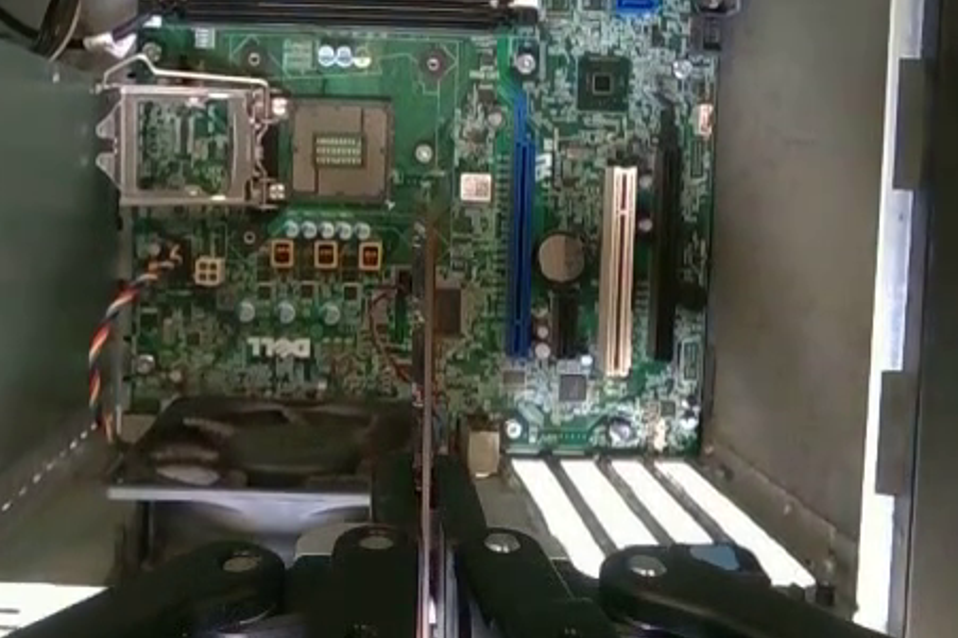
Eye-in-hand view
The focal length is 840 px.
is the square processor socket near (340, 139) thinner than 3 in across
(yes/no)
yes

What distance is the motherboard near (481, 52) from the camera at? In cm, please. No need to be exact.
around 35 cm

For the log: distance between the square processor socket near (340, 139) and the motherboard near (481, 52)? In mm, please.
around 69 mm

